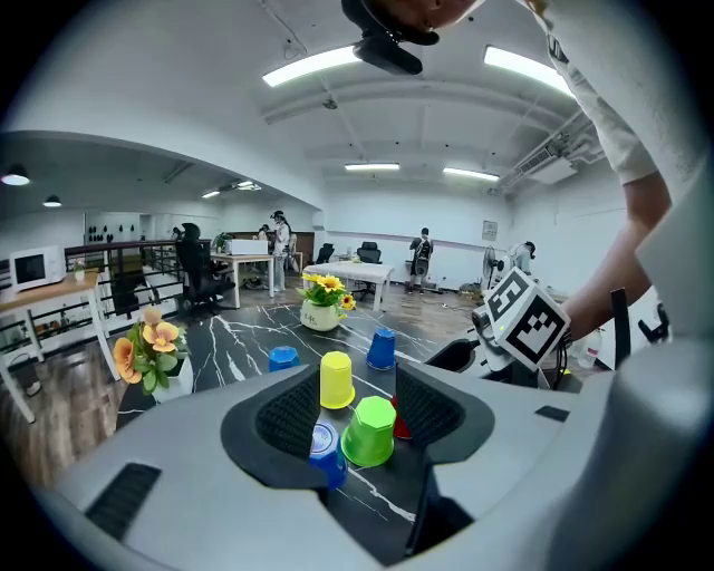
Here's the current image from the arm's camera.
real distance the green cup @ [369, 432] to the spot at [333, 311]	0.4 m
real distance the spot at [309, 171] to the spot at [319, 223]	1.6 m
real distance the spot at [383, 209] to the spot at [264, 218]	4.0 m
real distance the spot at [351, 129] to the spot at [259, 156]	1.9 m
